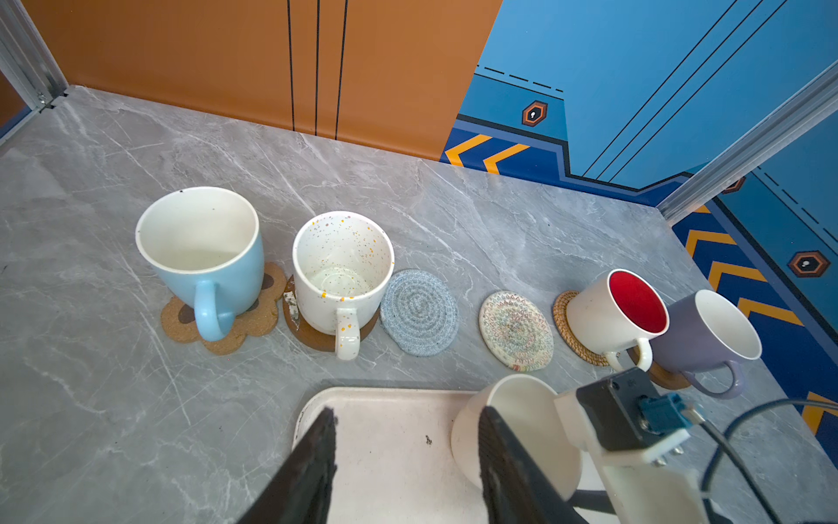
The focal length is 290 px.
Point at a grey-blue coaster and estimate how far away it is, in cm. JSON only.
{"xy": [420, 317], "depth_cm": 36.1}
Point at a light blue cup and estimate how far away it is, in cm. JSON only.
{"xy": [199, 237], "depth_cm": 27.6}
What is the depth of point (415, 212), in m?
0.467
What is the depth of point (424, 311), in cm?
36.7
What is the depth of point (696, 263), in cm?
66.6
